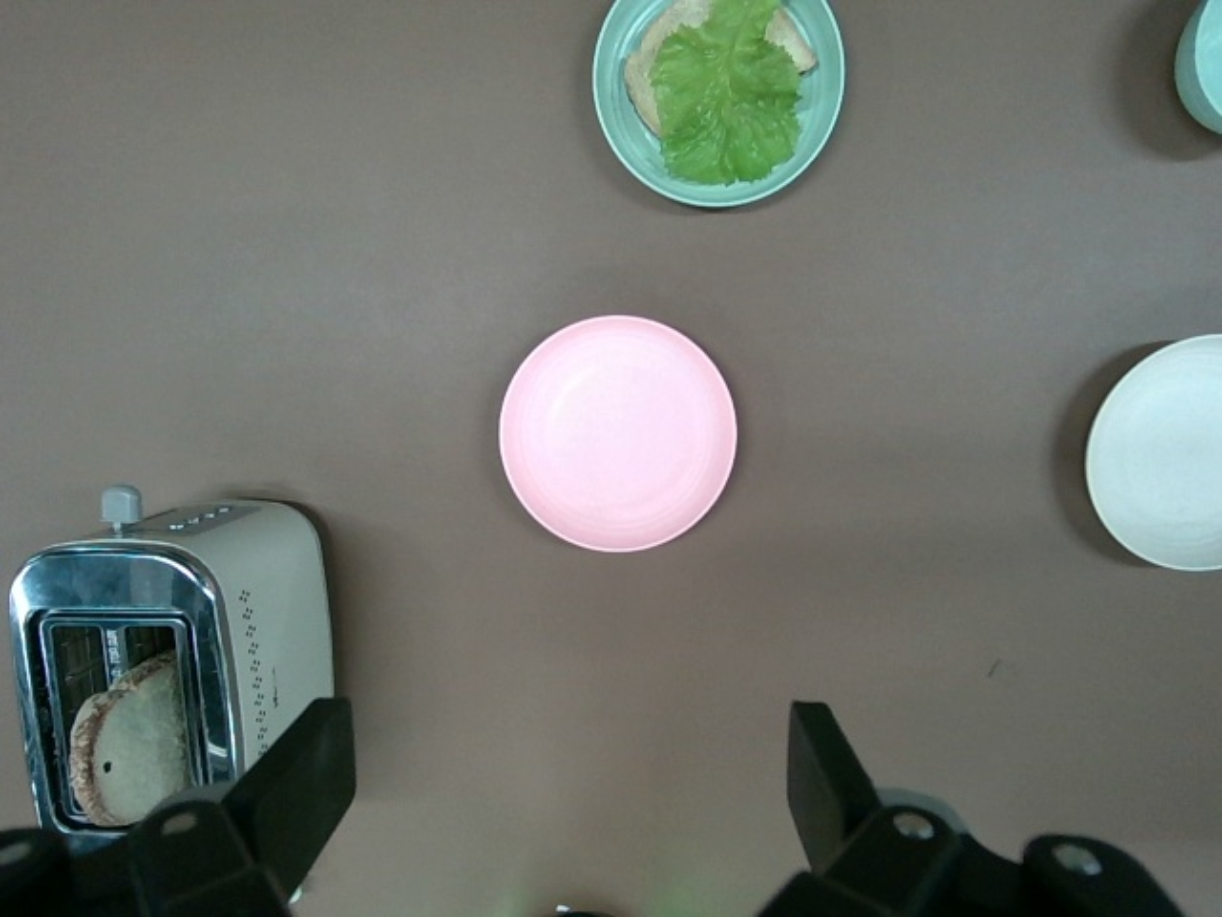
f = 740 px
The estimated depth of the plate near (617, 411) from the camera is 634 mm.
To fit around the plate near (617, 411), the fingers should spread 197 mm.
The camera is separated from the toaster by 500 mm.
